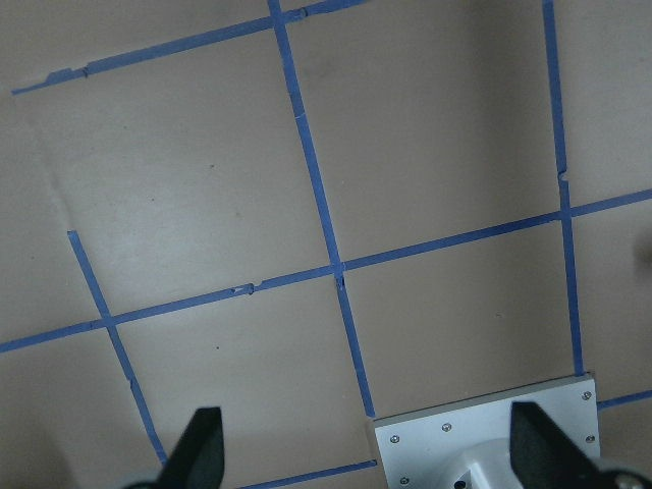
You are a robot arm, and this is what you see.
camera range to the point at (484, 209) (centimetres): 47.6
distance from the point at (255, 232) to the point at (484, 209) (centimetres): 23.1
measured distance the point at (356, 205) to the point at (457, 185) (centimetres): 10.2
